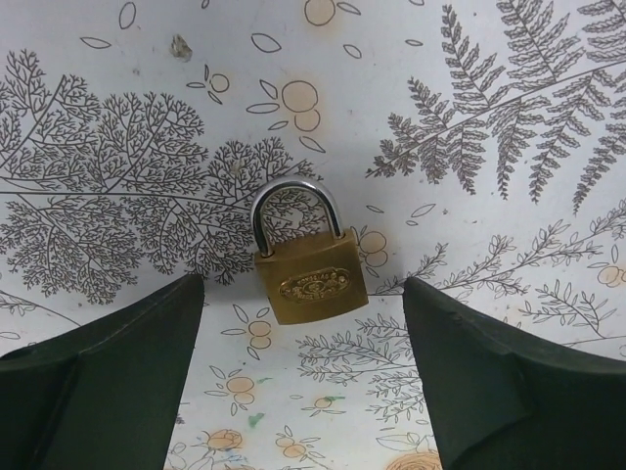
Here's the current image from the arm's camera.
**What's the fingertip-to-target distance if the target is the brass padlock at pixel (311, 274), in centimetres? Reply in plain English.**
1.4 cm from the fingertips.

